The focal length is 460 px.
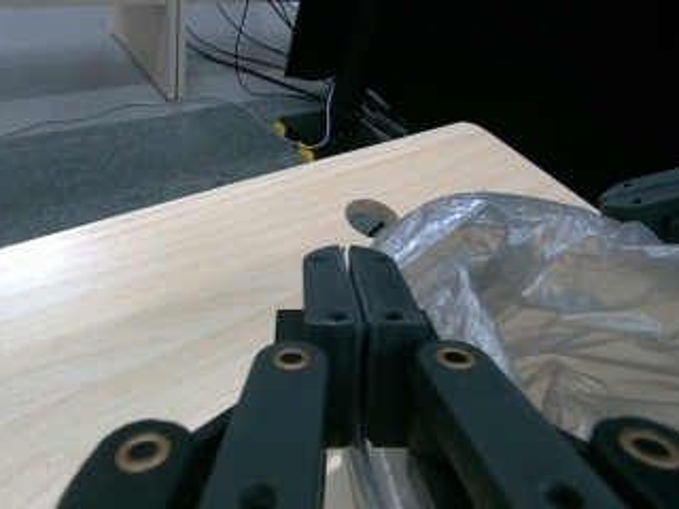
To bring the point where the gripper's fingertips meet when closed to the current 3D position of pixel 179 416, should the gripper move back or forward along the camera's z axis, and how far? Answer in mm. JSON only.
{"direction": "forward", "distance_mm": 130}

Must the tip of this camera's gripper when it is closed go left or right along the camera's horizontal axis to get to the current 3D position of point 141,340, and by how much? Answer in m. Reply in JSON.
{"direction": "left", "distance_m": 0.121}

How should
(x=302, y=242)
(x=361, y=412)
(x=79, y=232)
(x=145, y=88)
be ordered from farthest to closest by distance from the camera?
(x=145, y=88) > (x=302, y=242) > (x=79, y=232) > (x=361, y=412)

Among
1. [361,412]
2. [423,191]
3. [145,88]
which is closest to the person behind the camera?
[361,412]

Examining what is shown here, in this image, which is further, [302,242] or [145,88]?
[145,88]

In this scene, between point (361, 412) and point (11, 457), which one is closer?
point (361, 412)

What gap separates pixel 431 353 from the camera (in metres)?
0.073

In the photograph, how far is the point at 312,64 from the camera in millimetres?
1536

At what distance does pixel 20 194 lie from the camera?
1.112 metres

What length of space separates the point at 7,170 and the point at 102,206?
27.9cm

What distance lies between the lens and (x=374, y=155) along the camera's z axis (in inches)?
18.50

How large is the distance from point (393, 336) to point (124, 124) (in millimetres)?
1561

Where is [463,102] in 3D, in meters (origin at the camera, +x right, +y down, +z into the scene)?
(0.340, -0.418, 1.288)

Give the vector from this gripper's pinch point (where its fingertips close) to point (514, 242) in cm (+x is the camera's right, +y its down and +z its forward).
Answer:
(5.9, -1.1, 5.4)

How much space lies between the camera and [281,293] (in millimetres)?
319

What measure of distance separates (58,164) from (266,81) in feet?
2.919

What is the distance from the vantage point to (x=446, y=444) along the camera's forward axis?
0.062m

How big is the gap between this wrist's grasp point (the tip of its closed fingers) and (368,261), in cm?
0.7

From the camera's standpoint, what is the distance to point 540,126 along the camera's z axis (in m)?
1.126

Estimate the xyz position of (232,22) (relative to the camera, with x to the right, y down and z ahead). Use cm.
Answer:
(-48.7, -105.6, 204.5)

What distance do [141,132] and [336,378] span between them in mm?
1521

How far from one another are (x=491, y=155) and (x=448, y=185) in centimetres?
9.5

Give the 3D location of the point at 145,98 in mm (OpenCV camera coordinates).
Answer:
(-670, -539, 1536)

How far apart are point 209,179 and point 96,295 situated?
111.6 centimetres

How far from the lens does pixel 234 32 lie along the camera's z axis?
6.554 feet

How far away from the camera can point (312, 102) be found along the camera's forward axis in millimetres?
1805

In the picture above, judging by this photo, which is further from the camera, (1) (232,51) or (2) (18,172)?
(1) (232,51)
